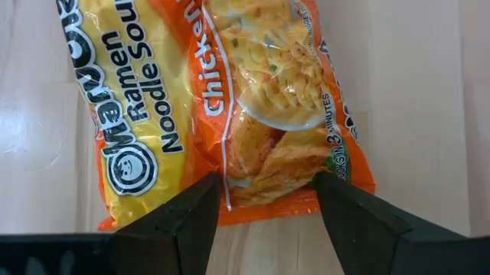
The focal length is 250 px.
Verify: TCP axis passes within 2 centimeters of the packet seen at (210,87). no
